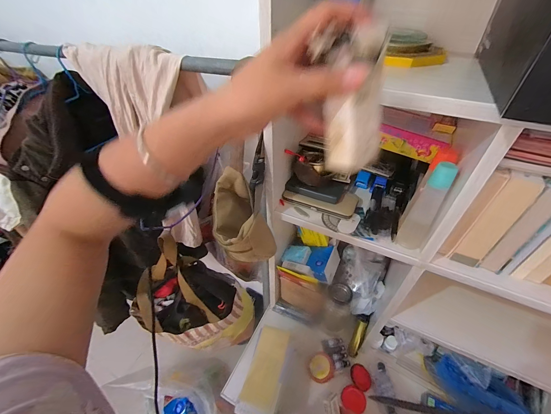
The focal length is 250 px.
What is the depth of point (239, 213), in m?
0.510
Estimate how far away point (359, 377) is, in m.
0.677
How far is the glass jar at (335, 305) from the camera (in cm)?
73.7
